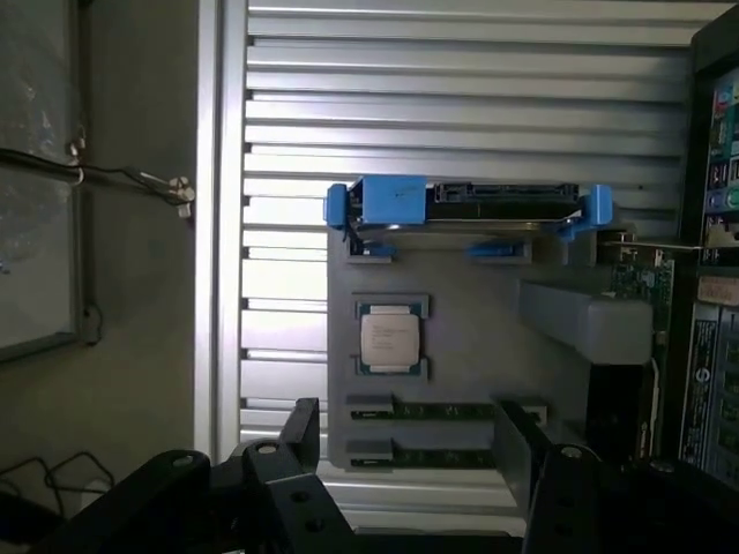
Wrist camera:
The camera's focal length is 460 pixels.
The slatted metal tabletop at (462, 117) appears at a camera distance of 340 mm.
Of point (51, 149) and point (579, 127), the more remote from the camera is point (51, 149).
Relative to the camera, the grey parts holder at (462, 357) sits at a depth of 344 mm.
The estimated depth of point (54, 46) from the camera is 1042 mm.
